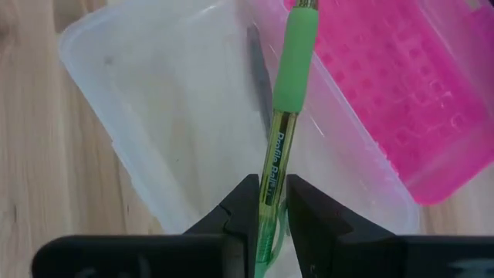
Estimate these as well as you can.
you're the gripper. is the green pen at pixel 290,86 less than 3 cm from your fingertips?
nope

